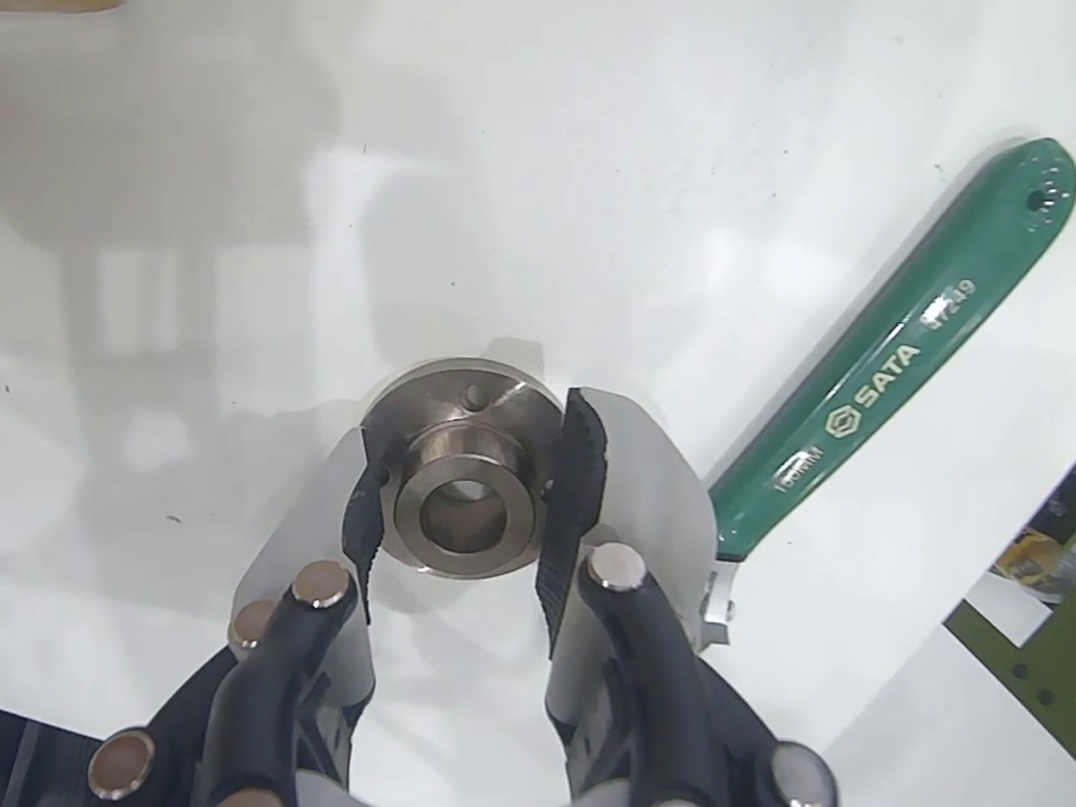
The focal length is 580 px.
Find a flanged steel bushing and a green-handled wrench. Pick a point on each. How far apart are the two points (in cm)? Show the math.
Flanged steel bushing: at (463, 530), depth ≈ 12.2 cm
Green-handled wrench: at (911, 346), depth ≈ 11.6 cm
Difference in the image plane ≈ 10.1 cm
Depth difference = 12.2 − 11.6 = 0.6 cm
Straight-line distance = √(difference in the image plane² + depth difference²) = √(10.1² + 0.6²) = 10.1 cm
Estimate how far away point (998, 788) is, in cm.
114.4
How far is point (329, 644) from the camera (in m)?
0.079
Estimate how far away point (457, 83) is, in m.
0.107
